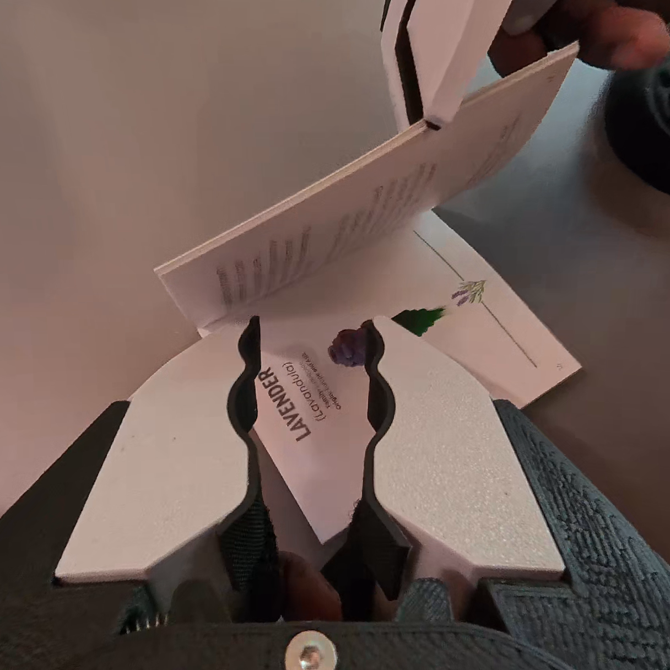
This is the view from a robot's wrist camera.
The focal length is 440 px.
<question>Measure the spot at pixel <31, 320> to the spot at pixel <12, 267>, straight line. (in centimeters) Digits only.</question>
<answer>2.8</answer>
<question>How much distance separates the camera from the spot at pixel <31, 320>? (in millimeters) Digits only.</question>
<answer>183</answer>
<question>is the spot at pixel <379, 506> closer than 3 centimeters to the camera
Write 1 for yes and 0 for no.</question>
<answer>0</answer>
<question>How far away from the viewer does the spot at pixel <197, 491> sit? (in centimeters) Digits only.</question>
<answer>7.1</answer>
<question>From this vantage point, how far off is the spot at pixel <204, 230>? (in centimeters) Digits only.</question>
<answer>20.3</answer>
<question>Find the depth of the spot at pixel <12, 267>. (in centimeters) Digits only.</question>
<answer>19.0</answer>
